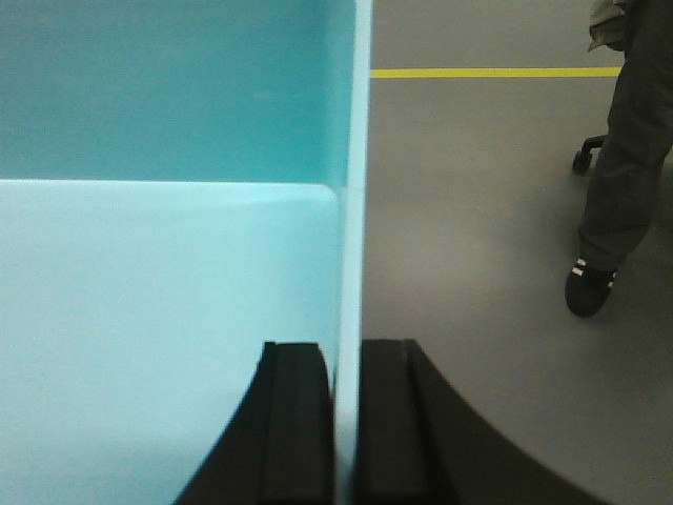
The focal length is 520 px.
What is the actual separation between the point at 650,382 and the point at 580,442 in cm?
27.0

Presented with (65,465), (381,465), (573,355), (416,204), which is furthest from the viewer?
(416,204)

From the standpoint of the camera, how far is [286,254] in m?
0.245

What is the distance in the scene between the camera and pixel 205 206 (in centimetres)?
25.5

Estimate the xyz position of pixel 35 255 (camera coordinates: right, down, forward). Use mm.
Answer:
(-135, 8, 236)

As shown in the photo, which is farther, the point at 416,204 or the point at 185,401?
the point at 416,204

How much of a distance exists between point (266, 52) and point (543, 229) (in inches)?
56.97

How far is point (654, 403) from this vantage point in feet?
4.086

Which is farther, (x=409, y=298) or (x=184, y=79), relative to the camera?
(x=409, y=298)

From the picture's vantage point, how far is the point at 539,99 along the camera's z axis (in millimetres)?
1889

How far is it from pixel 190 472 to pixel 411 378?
14.8 centimetres

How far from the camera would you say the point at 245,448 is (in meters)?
0.080

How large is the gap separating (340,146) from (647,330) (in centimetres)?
145.1

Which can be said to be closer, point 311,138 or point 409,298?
point 311,138

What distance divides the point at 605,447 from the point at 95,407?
126.6 centimetres

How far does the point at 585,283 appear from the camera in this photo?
138.1 cm

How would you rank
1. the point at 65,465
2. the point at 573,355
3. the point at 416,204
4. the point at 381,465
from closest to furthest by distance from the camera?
the point at 381,465
the point at 65,465
the point at 573,355
the point at 416,204

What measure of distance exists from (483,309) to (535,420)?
0.942ft

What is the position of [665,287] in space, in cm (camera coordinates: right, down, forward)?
(87.9, 13.7, 139.6)

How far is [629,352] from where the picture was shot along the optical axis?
4.361 feet

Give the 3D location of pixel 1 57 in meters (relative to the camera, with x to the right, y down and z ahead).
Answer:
(-0.140, -0.075, 0.218)

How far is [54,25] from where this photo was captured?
0.215 m

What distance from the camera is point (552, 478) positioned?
0.069 meters
